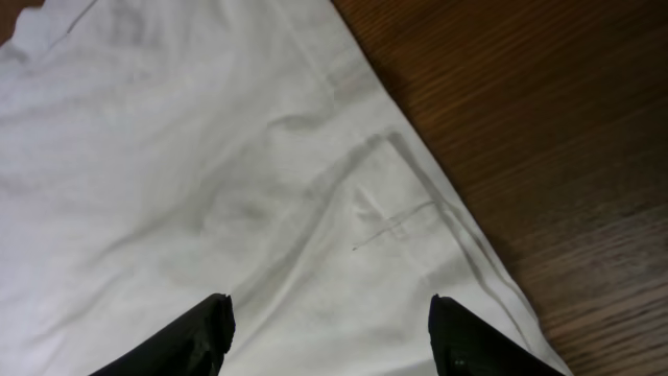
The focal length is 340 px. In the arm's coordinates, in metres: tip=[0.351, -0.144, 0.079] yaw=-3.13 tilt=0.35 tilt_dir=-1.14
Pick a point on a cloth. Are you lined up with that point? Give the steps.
Cloth: at (219, 167)
Spot straight below the gripper: (356, 234)
Gap right in the picture ≈ -0.079 m
Gap up in the picture ≈ 0.035 m
Picture right, in the arm's axes = (cos(yaw), sin(yaw)) = (cos(-3.13), sin(-3.13)) = (-1.000, -0.012)
Picture up, in the arm's axes = (-sin(yaw), cos(yaw)) = (0.012, -1.000)
Move = gap right · picture right + gap up · picture up = -0.079 · (-1.000, -0.012) + 0.035 · (0.012, -1.000) = (0.079, -0.034) m
Goal = tip + move = (0.351, -0.144) + (0.079, -0.034) = (0.430, -0.178) m
Length of the move = √(0.079² + (-0.034)²) = 0.086 m
Lined up (within 0.02 m)? 0.086 ≥ 0.02, so no
